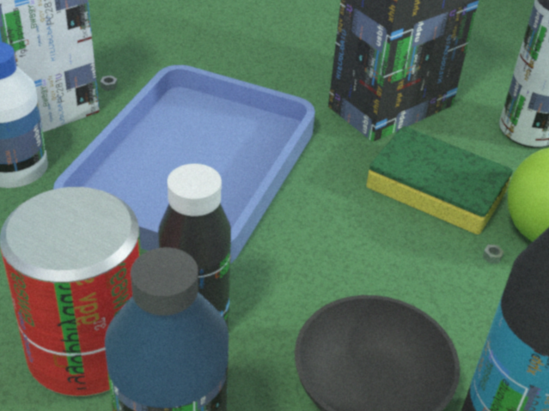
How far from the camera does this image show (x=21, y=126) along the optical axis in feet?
2.04

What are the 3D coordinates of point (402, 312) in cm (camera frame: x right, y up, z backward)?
(8.3, -7.0, -54.6)

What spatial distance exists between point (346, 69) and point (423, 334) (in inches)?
10.34

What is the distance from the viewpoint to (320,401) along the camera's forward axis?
486 mm

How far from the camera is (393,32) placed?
64.8 centimetres

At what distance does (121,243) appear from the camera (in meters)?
0.46

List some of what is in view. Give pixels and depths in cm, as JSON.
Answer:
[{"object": "bottle", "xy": [3, 117], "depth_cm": 61.0}, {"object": "nut", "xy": [108, 83], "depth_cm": 74.9}, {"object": "can", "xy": [70, 282], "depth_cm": 44.6}]

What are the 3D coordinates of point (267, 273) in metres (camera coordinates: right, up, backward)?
(-0.005, -0.048, -0.601)

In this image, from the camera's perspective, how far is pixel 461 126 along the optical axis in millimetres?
745

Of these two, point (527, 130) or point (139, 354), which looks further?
point (527, 130)

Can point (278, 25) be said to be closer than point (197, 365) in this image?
No

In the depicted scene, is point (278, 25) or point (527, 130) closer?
point (527, 130)

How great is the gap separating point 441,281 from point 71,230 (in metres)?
0.27

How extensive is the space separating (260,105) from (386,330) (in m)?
0.27

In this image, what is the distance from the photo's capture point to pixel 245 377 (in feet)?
1.75

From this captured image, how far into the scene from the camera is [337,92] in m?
0.73

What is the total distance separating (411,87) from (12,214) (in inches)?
14.29

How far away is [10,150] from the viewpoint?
2.066ft
